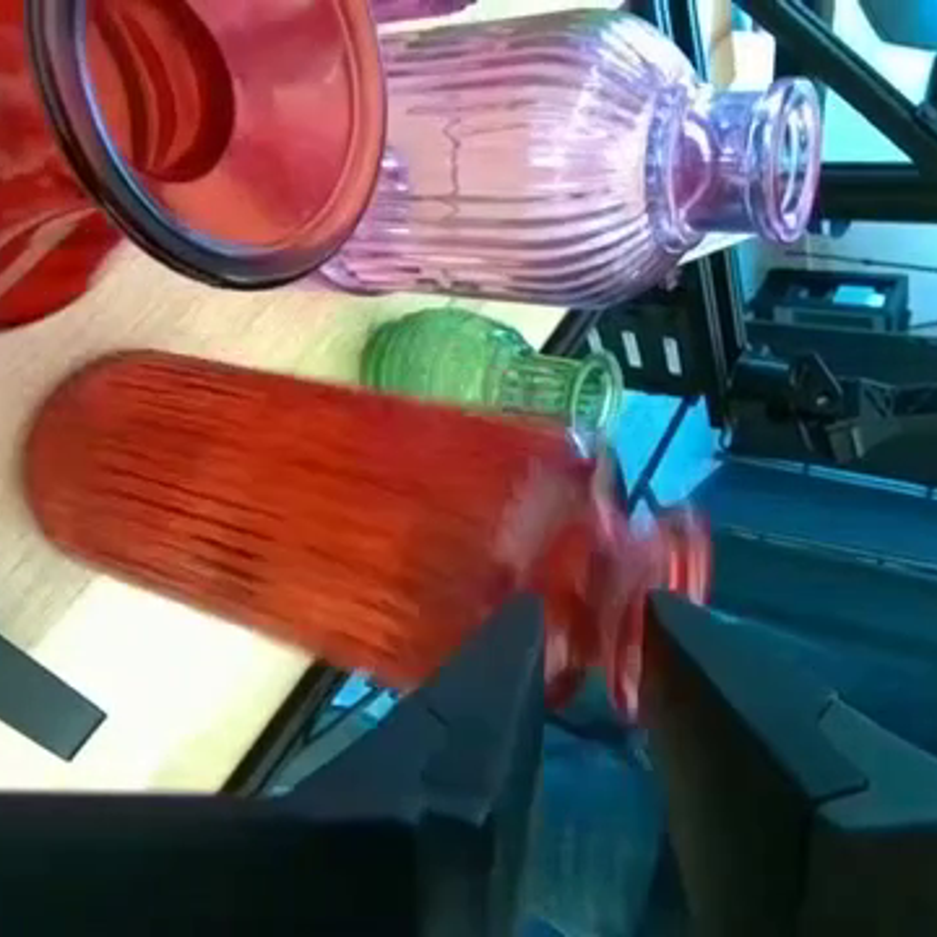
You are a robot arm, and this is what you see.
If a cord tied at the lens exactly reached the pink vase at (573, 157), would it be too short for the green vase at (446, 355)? yes
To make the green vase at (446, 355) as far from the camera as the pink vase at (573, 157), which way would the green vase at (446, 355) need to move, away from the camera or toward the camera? toward the camera
